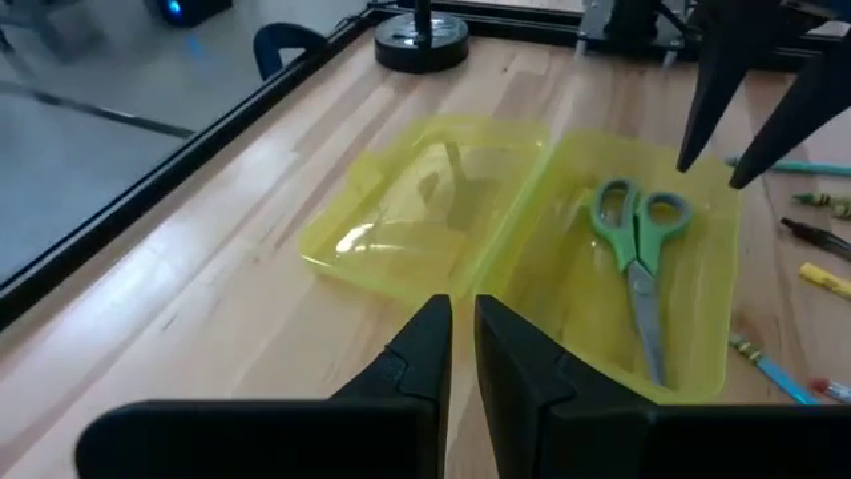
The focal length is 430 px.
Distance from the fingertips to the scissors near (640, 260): 25 cm.
